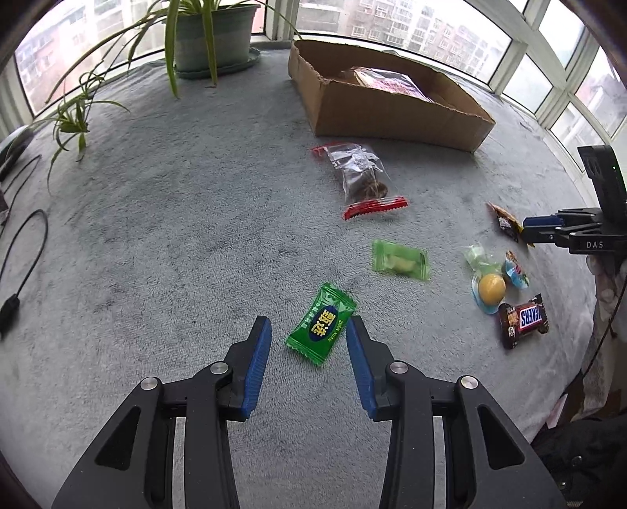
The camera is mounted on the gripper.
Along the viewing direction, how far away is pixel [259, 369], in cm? around 8.6 centimetres
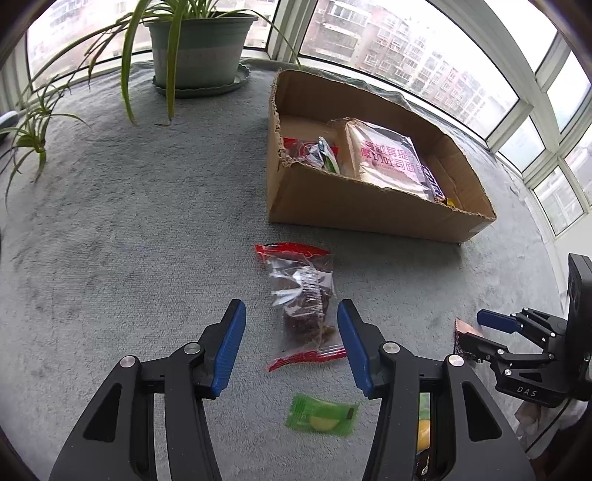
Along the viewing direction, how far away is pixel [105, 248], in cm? around 12.6 centimetres
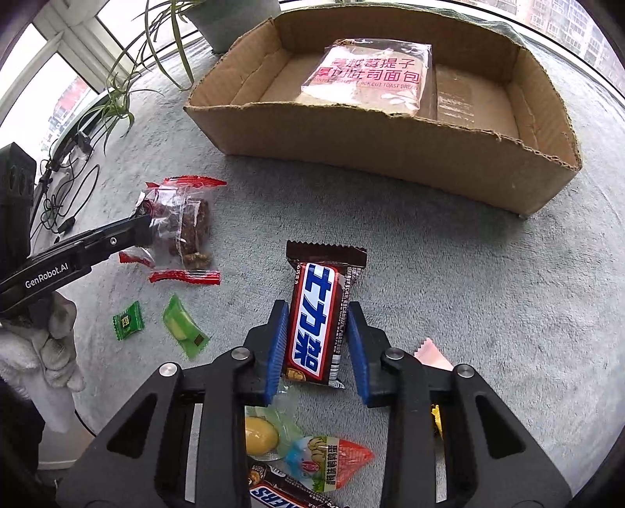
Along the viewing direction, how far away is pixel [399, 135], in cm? around 9.8 centimetres
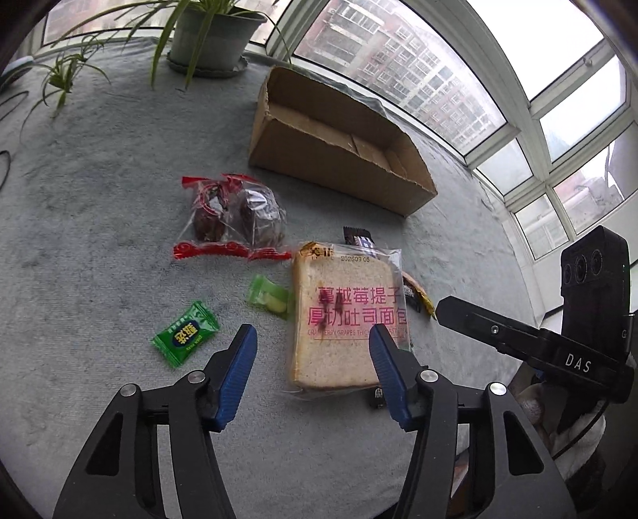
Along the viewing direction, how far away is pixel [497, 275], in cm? around 51.6 centimetres
